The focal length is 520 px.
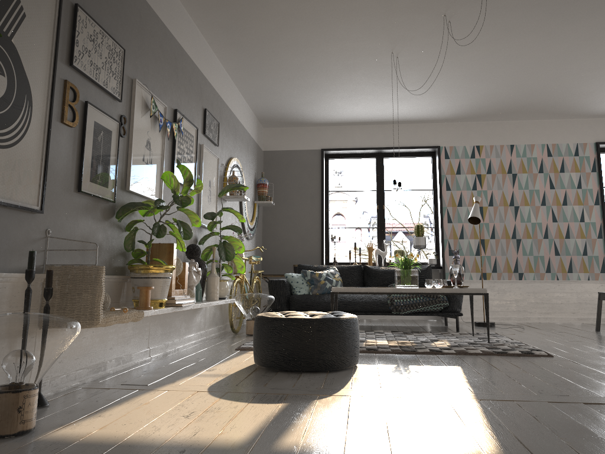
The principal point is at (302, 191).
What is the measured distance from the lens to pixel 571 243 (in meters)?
7.60

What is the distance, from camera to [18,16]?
240 centimetres

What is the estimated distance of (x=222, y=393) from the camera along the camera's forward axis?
104 inches

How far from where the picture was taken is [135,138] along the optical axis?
143 inches

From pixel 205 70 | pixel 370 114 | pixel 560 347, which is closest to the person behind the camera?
pixel 560 347

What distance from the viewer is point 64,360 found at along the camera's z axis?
2766mm

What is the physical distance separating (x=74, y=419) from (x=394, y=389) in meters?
1.56

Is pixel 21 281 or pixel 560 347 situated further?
pixel 560 347

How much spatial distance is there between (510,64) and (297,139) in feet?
11.5

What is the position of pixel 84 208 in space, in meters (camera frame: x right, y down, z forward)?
(-1.25, 0.10, 2.98)

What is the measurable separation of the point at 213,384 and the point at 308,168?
18.3 feet

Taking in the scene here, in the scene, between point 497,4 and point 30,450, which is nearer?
point 30,450

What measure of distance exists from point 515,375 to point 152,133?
2.98 metres

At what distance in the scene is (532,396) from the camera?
263cm

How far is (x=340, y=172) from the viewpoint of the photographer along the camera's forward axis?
130 ft

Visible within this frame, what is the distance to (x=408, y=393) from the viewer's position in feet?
8.79

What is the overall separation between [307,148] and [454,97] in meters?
2.41

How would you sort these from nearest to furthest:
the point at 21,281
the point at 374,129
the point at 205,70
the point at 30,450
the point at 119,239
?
the point at 30,450 → the point at 21,281 → the point at 119,239 → the point at 205,70 → the point at 374,129

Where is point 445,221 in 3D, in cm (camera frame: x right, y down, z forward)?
(214, 45, 786)

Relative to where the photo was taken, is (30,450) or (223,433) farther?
(223,433)

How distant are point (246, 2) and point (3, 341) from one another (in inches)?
142

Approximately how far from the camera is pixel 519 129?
7962 millimetres

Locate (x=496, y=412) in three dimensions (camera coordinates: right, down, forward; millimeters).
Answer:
(855, 976, 2303)
